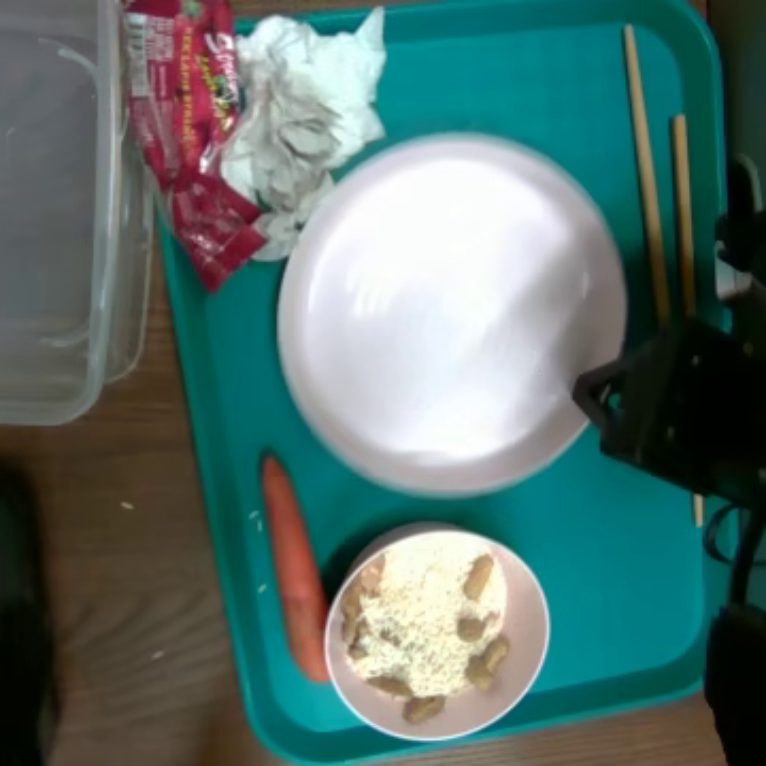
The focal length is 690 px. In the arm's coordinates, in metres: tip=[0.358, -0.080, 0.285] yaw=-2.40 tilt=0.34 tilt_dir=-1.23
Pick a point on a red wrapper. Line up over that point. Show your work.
Red wrapper: pixel (177, 30)
Going straight down, the gripper lands at: (306, 375)
Gap right in the picture: about -0.058 m
Gap up in the picture: about 0.160 m
Picture right, in the arm's axes = (cos(yaw), sin(yaw)) = (cos(-2.40), sin(-2.40)) = (-0.737, -0.675)
Picture up, in the arm's axes = (-sin(yaw), cos(yaw)) = (0.675, -0.737)
Move = gap right * picture right + gap up * picture up = -0.058 * (-0.737, -0.675) + 0.160 * (0.675, -0.737) = (0.151, -0.079) m
Target = tip + move = (0.358, -0.080) + (0.151, -0.079) = (0.509, -0.159) m
Length of the move = sqrt(0.151^2 + (-0.079)^2) = 0.170 m
Lined up to begin with (within 0.02 m)? 0.170 >= 0.02, so no
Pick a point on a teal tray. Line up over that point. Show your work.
Teal tray: pixel (503, 67)
Going straight down, the gripper lands at: (306, 375)
Gap right in the picture: about 0.103 m
Gap up in the picture: about 0.163 m
Picture right, in the arm's axes = (cos(yaw), sin(yaw)) = (cos(-2.40), sin(-2.40)) = (-0.737, -0.675)
Picture up, in the arm's axes = (-sin(yaw), cos(yaw)) = (0.675, -0.737)
Move = gap right * picture right + gap up * picture up = 0.103 * (-0.737, -0.675) + 0.163 * (0.675, -0.737) = (0.034, -0.190) m
Target = tip + move = (0.358, -0.080) + (0.034, -0.190) = (0.392, -0.270) m
Length of the move = sqrt(0.034^2 + (-0.190)^2) = 0.193 m
Lined up to begin with (within 0.02 m)? 0.193 >= 0.02, so no
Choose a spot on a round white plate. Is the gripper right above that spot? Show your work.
Round white plate: pixel (452, 298)
Going straight down, the gripper lands at: (306, 375)
Gap right in the picture: about 0.080 m
Gap up in the picture: about 0.041 m
Picture right, in the arm's axes = (cos(yaw), sin(yaw)) = (cos(-2.40), sin(-2.40)) = (-0.737, -0.675)
Picture up, in the arm's axes = (-sin(yaw), cos(yaw)) = (0.675, -0.737)
Move = gap right * picture right + gap up * picture up = 0.080 * (-0.737, -0.675) + 0.041 * (0.675, -0.737) = (-0.031, -0.084) m
Target = tip + move = (0.358, -0.080) + (-0.031, -0.084) = (0.327, -0.164) m
Length of the move = sqrt((-0.031)^2 + (-0.084)^2) = 0.090 m
Lined up (within 0.02 m)? 0.090 >= 0.02, so no
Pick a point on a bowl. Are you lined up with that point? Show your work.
Bowl: pixel (475, 705)
Going straight down, the gripper lands at: (306, 375)
Gap right in the picture: about 0.093 m
Gap up in the picture: about -0.183 m
Picture right, in the arm's axes = (cos(yaw), sin(yaw)) = (cos(-2.40), sin(-2.40)) = (-0.737, -0.675)
Picture up, in the arm's axes = (-sin(yaw), cos(yaw)) = (0.675, -0.737)
Move = gap right * picture right + gap up * picture up = 0.093 * (-0.737, -0.675) + (-0.183) * (0.675, -0.737) = (-0.192, 0.072) m
Target = tip + move = (0.358, -0.080) + (-0.192, 0.072) = (0.166, -0.008) m
Length of the move = sqrt((-0.192)^2 + 0.072^2) = 0.205 m
Lined up (within 0.02 m)? 0.205 >= 0.02, so no
